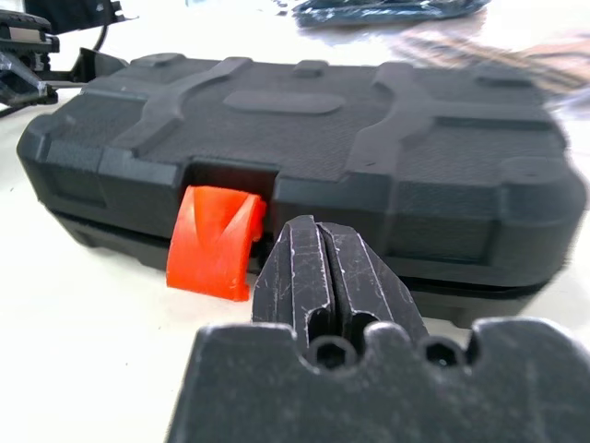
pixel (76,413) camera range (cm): 13
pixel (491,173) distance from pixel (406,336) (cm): 9
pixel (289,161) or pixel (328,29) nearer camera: pixel (289,161)
